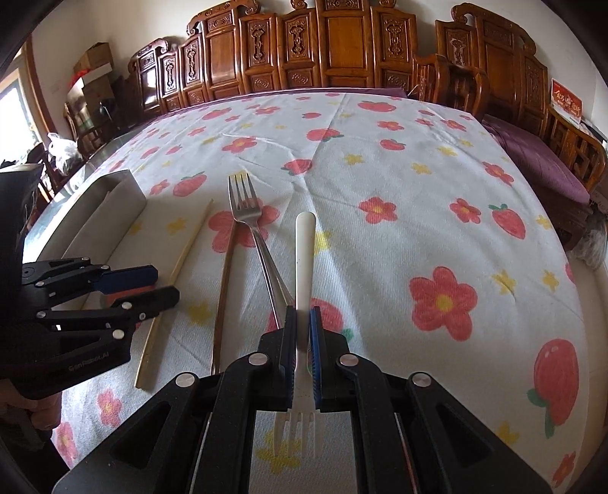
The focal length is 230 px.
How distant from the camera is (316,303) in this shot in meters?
0.152

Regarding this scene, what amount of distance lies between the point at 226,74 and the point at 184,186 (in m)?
1.247

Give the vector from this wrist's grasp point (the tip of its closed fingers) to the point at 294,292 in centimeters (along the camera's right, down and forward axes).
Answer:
(-0.7, -1.2, 2.9)

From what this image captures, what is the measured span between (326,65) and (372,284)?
1.199 metres

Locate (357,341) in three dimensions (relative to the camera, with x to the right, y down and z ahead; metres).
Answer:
(0.033, 0.051, 0.133)

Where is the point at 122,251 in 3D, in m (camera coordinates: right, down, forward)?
(-0.207, -0.005, 0.211)

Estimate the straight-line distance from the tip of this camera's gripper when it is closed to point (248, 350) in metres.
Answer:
0.042

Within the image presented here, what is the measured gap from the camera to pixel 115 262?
0.202 metres

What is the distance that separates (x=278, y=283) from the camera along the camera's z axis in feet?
0.537

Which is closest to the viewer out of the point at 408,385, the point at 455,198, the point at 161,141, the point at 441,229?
the point at 408,385

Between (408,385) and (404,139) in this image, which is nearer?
(408,385)

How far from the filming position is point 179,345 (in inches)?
5.54

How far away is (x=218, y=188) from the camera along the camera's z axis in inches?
9.86

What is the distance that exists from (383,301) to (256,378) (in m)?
0.102

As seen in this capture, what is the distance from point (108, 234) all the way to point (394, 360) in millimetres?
303

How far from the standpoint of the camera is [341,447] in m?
0.095

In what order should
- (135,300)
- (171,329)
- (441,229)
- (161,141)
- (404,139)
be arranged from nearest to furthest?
(135,300), (171,329), (441,229), (404,139), (161,141)

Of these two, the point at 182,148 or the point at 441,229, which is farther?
the point at 182,148

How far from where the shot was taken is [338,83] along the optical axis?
36.26 inches

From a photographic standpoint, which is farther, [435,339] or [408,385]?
[435,339]

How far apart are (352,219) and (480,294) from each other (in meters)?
0.124

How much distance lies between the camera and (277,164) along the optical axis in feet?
0.870

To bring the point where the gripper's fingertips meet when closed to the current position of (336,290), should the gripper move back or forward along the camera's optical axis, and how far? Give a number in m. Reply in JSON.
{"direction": "forward", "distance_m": 0.027}

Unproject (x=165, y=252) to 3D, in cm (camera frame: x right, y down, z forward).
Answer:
(-13.2, -0.3, 19.9)

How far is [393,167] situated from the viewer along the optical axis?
239 mm

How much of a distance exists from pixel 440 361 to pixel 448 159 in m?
0.259

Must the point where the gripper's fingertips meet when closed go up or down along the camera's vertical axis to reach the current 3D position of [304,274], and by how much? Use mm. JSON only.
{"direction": "up", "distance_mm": 26}
